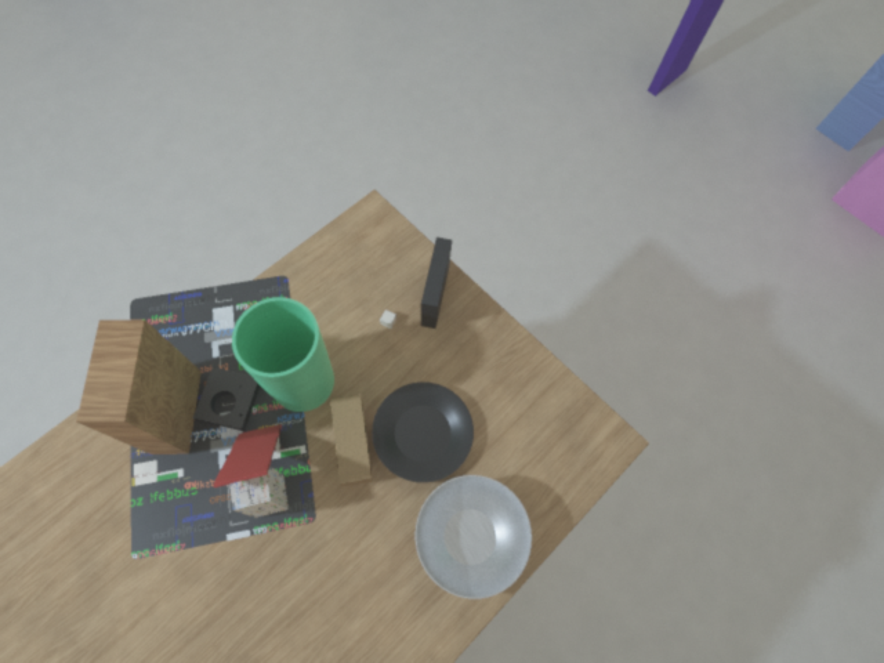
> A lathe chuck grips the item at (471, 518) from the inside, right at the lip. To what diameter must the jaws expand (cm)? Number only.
16.7
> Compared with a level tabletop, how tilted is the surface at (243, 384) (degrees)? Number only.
0
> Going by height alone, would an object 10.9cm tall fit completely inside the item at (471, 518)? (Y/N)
N
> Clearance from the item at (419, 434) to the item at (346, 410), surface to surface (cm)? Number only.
0.9
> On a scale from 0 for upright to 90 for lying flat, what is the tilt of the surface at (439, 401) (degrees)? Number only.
64
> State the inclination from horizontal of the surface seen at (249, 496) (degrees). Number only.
1
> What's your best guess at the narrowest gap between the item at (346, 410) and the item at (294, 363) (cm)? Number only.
1.3
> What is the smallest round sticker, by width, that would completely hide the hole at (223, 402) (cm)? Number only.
4.1
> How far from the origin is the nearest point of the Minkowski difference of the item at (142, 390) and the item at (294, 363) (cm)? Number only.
11.5
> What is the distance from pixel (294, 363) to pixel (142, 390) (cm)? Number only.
26.3
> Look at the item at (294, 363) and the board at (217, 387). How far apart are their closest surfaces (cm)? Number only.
1.6
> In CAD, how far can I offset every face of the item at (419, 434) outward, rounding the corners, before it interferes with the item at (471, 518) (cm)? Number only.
2.5
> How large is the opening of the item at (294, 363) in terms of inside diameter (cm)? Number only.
10.8
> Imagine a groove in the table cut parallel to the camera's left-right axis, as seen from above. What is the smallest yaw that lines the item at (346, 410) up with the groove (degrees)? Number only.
80
